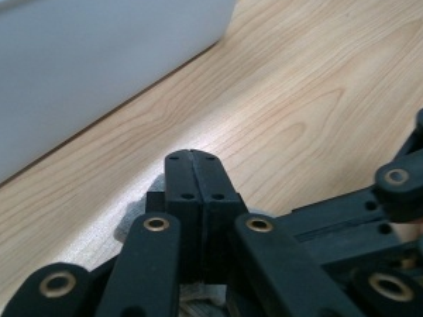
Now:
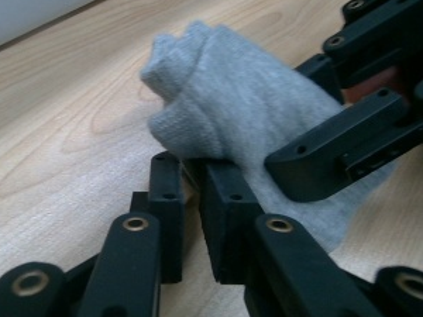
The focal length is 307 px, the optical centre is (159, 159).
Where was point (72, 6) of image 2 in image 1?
[62, 138]
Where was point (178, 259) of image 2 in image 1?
on the gripper
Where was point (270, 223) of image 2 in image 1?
on the gripper
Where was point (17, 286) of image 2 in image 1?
on the gripper
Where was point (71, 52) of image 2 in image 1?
[56, 201]
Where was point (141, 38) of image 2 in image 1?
[140, 173]
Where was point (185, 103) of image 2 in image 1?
out of view
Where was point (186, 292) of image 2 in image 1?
out of view
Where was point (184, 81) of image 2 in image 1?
out of view
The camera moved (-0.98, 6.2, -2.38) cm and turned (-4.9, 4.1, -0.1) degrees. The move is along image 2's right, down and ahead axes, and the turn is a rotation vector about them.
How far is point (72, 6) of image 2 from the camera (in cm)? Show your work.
In image 1: (62, 138)
Lens distortion: small
Corrected for the turn = (62, 138) rotated by (4.9, -4.1, 0.1) degrees = (36, 110)
Parallax in y = 110 - 6 = 104 px
Pixels from centre = 110 - 159 = -49 px
Depth = (focal length * move down - pixels from centre * move ahead) / parallax = (307 * 6.2 - (-49) * (-2.38)) / 104 = (1903.4 - 116.62) / 104 = 1786.78 / 104 = 17.2 cm
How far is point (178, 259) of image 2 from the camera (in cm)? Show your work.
In image 1: it moves with the camera, so can't triangulate
Depth: about 7.3 cm
